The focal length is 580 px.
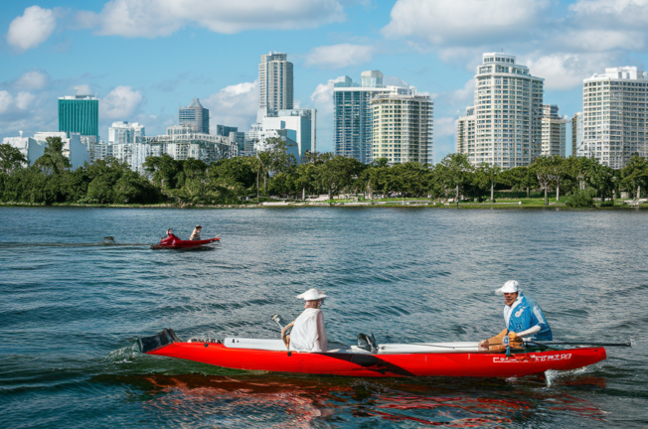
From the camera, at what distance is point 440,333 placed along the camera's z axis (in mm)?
19006

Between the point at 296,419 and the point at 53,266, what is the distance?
26434 mm

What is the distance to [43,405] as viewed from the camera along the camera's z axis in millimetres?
12853

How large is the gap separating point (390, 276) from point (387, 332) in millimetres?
12706

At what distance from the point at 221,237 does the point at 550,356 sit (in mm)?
44498

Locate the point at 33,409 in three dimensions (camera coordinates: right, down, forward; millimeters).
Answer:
(-6205, 4173, 12637)

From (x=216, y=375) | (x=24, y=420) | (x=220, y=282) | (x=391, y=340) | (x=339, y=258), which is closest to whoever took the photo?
(x=24, y=420)

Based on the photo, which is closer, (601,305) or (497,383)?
(497,383)

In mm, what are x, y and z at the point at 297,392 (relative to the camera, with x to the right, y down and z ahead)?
(-613, 4172, 13675)

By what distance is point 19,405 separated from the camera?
12.8 meters

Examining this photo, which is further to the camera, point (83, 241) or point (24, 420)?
point (83, 241)

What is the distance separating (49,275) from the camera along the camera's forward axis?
100.0 ft

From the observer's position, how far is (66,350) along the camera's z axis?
55.2 feet

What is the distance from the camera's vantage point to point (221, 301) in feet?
79.5

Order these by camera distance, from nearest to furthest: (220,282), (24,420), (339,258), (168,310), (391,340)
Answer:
(24,420)
(391,340)
(168,310)
(220,282)
(339,258)

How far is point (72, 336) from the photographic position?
18.4 meters

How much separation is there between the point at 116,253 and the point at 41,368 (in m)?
26.7

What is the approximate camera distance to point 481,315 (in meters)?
21.7

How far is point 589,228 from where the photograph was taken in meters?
67.2

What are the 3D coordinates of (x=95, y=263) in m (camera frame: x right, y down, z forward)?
(-13.77, 2.98, 35.58)

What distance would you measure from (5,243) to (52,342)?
32809 millimetres

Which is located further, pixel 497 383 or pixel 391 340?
pixel 391 340

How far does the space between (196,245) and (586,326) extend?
30101 millimetres
